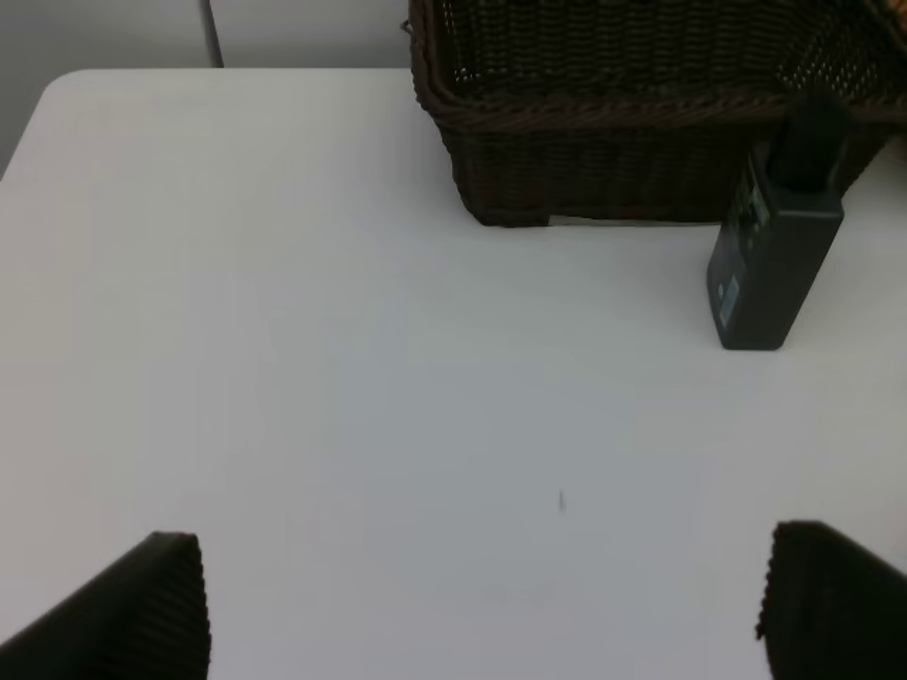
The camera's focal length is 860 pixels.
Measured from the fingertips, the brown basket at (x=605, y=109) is 37 cm away.
